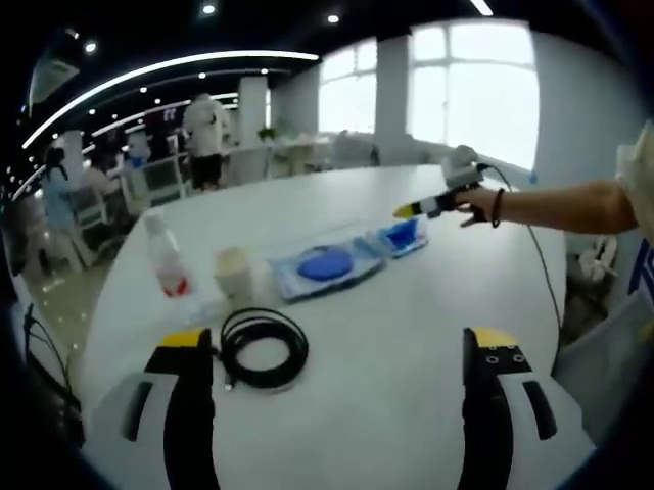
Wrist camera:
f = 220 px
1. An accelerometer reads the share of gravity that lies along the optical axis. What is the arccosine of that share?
59°
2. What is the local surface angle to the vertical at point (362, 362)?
90°
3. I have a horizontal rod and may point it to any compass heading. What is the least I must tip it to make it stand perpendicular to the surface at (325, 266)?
88°
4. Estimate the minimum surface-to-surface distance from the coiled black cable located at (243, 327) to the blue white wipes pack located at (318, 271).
3.2 centimeters
